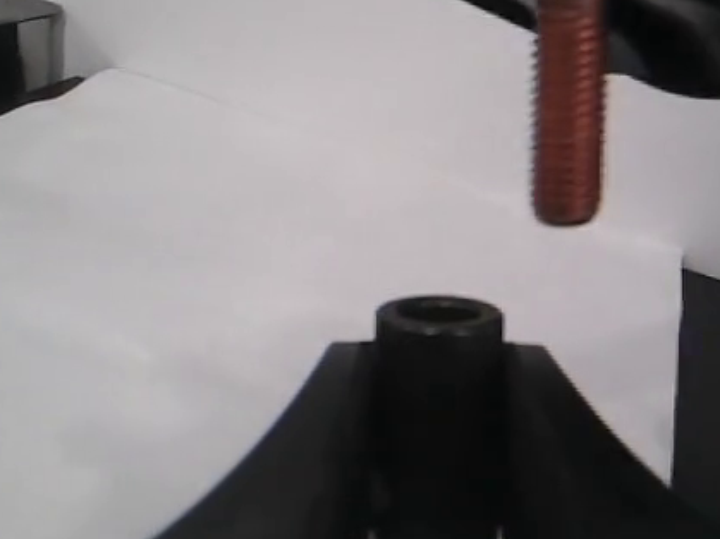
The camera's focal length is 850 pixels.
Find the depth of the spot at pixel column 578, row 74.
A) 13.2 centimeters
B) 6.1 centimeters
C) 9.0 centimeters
A) 13.2 centimeters
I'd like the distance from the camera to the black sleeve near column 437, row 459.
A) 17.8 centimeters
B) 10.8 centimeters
B) 10.8 centimeters
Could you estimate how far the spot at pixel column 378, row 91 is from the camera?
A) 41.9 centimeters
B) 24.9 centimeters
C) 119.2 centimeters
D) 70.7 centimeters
D) 70.7 centimeters
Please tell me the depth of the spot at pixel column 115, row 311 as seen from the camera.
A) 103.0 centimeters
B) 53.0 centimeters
B) 53.0 centimeters
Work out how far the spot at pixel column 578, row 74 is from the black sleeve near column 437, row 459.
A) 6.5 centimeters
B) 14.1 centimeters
A) 6.5 centimeters
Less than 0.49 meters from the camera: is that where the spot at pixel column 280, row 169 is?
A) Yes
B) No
B) No
